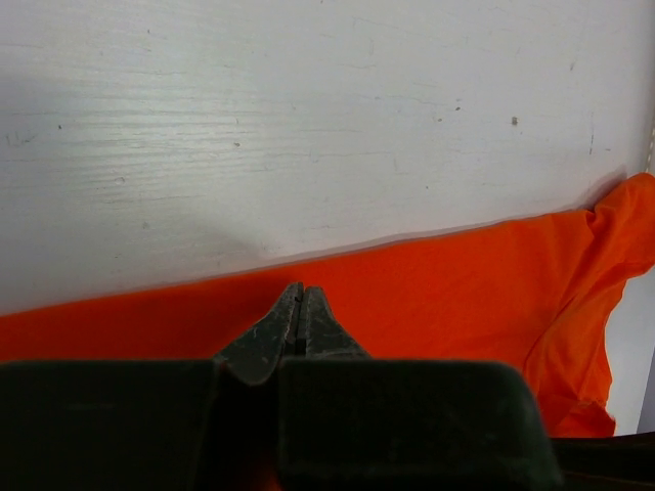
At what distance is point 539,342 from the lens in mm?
290

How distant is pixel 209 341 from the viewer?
0.494 feet

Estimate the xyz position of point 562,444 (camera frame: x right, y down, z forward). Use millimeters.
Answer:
(164, 132, 269)

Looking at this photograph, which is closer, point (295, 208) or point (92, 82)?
point (92, 82)

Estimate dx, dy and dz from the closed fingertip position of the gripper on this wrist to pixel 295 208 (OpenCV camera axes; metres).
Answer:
(-0.005, -0.034, 0.015)

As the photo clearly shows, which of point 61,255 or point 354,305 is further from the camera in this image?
point 354,305

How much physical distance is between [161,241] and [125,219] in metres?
0.014

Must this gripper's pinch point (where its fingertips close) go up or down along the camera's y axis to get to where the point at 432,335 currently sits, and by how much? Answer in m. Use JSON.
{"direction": "down", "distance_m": 0.031}

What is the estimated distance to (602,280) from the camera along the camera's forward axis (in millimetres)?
328

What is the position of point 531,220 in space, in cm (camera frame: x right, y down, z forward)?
(14.3, -2.0, 27.0)

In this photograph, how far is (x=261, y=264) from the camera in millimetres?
161

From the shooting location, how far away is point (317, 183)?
16.9 cm

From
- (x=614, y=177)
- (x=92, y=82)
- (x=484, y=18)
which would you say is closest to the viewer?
(x=92, y=82)

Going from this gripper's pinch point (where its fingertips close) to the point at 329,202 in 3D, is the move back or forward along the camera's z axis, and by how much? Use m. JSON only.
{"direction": "forward", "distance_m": 0.025}

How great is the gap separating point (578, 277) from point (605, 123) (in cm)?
12.5

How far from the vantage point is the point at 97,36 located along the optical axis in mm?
115

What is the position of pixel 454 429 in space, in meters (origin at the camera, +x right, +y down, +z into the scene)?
(0.011, 0.014, 0.031)

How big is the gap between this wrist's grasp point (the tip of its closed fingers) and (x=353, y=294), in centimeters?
4.4

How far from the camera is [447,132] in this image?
0.210 m

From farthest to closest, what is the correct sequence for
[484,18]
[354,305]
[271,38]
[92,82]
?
[484,18] > [354,305] > [271,38] > [92,82]

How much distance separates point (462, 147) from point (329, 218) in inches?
3.75

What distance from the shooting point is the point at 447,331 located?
0.231 meters

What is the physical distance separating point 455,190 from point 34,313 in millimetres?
198

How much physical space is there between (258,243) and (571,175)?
0.261 m

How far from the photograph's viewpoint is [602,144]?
31.9cm

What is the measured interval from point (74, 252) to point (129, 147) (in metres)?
0.036

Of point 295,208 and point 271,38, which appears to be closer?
point 271,38
